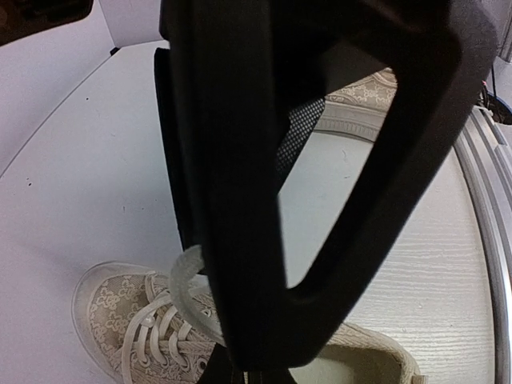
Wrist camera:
The arm's lateral step to align the jaws with the shoe at (123, 306) is 3.5 in left.
The fingertips would draw even with the shoe at (123, 306) after a forward move of 2.1 in.
